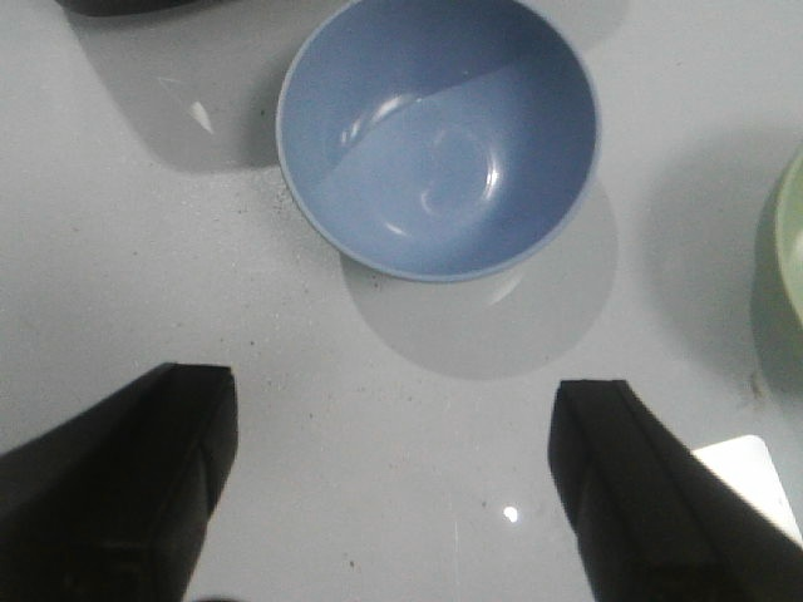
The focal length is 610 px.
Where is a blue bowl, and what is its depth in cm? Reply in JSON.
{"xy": [436, 119], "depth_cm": 32.2}
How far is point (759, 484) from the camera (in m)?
0.278
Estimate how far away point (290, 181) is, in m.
0.248
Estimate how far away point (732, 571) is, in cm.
6.8
